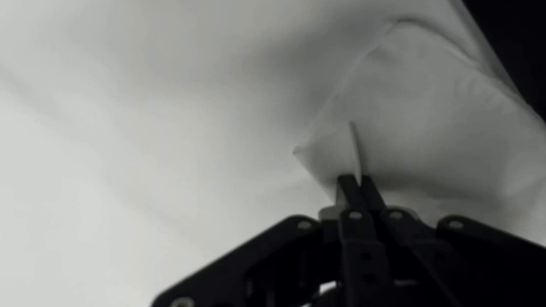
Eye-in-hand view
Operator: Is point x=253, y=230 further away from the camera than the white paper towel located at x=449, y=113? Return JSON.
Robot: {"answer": true}
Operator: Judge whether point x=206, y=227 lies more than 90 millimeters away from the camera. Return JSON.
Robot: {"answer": true}
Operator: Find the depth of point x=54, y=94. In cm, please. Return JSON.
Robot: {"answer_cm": 18.2}
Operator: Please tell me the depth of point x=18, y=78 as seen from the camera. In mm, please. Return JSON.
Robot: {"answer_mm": 181}
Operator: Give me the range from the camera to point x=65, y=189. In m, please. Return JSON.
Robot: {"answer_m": 0.196}
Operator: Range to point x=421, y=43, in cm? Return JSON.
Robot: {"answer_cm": 15.7}
